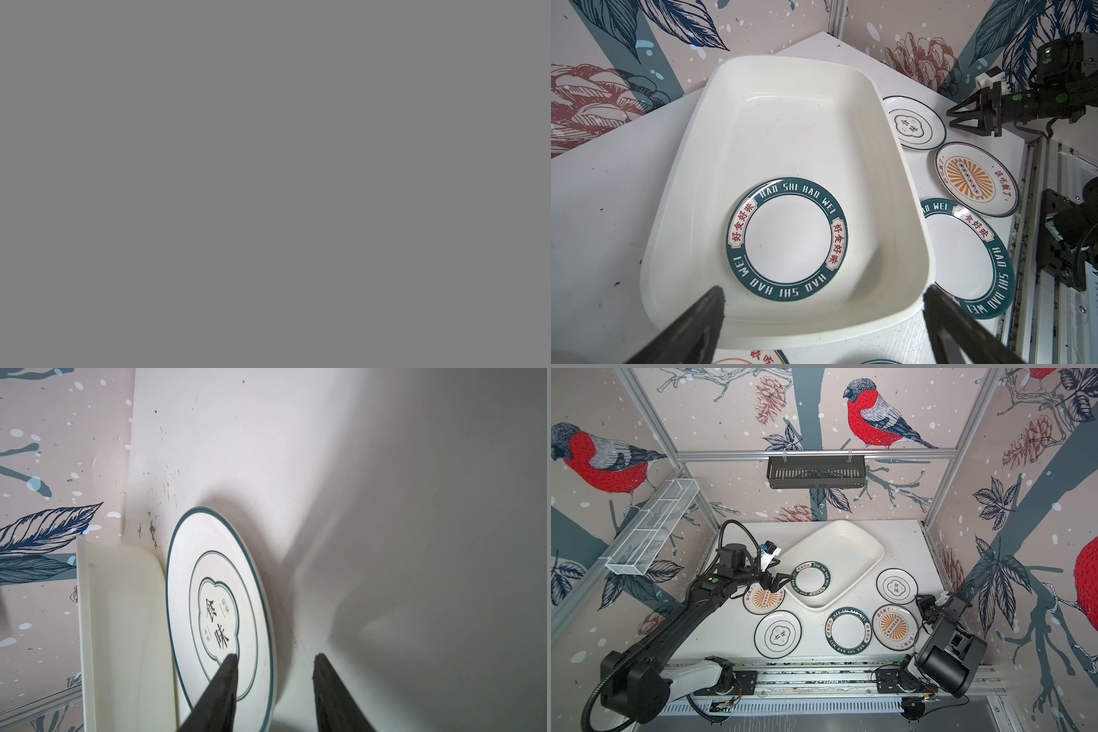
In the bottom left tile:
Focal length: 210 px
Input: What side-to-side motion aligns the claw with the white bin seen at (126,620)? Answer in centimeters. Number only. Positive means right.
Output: -16.5
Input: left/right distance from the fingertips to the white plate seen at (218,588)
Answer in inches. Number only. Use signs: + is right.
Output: -1.8
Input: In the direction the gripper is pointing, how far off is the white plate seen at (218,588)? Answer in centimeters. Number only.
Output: 7.8
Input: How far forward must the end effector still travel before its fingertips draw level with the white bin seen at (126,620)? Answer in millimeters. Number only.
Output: 112
